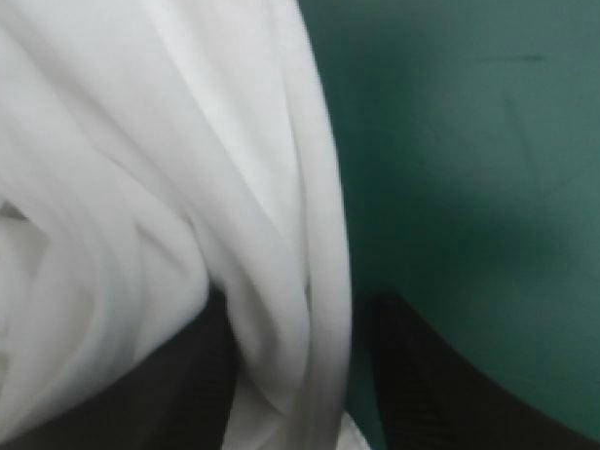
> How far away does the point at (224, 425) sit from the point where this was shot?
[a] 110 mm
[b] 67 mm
a
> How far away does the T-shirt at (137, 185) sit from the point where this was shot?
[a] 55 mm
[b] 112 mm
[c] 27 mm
b
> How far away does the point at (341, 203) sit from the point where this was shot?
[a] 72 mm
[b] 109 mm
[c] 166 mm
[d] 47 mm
b
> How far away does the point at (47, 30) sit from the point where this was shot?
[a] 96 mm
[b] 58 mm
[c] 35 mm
a
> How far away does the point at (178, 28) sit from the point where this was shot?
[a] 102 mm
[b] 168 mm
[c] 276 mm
a
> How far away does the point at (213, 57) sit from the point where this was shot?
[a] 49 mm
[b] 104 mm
b
